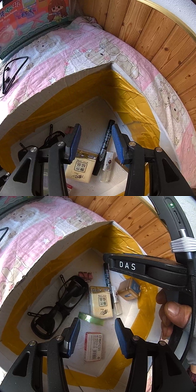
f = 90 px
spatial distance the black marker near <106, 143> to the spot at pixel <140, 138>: 0.072 metres.
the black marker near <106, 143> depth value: 0.177 metres.
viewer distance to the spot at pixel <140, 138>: 0.157 metres.
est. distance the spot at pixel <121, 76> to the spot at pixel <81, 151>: 0.151 metres.
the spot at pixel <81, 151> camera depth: 0.156 metres.
